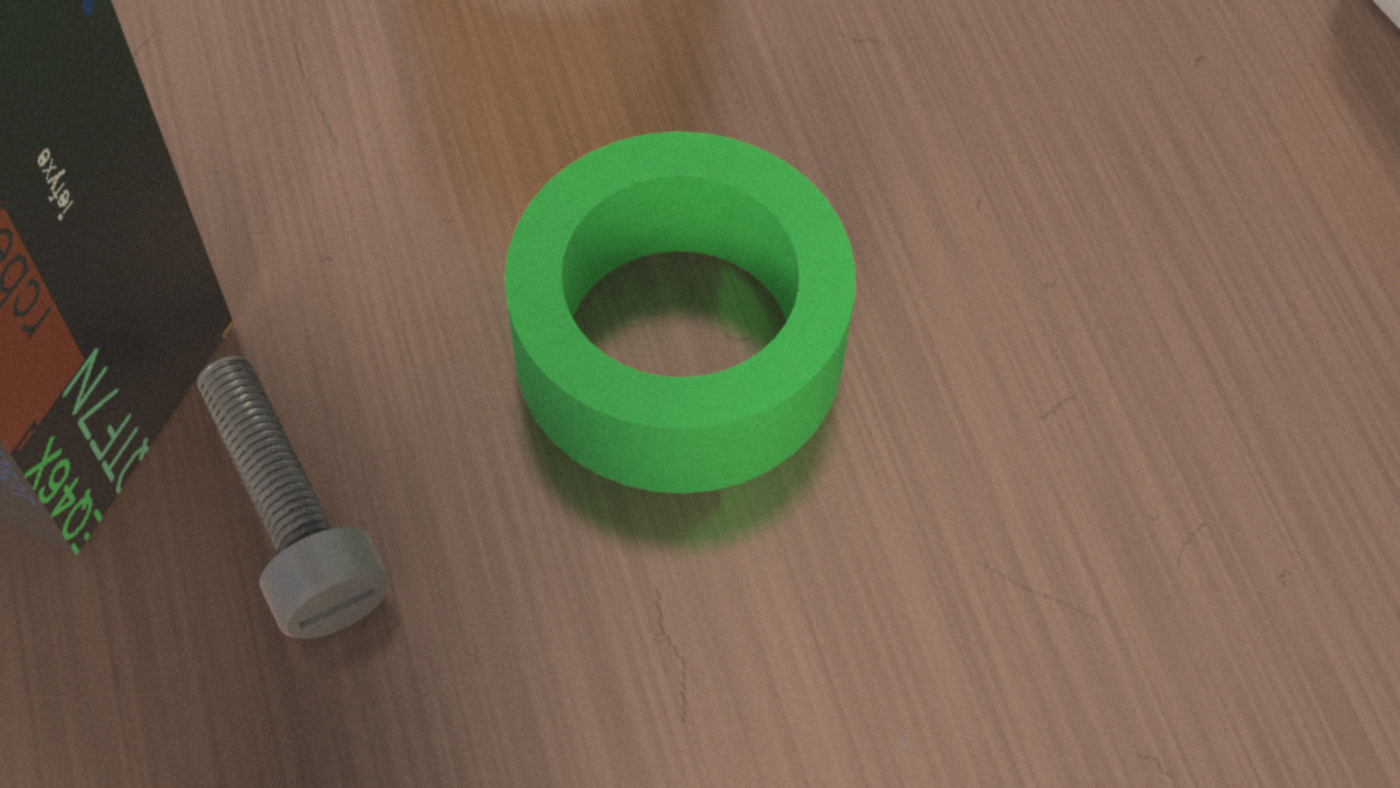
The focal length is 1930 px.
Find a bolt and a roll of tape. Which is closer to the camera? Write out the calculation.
Bolt: at (312, 554), depth ≈ 24.3 cm
Roll of tape: at (686, 214), depth ≈ 27.5 cm
Depths: 24.3 < 27.5
Closer: bolt
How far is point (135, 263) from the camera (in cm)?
24.2
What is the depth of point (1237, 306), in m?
0.281
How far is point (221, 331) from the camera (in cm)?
27.3
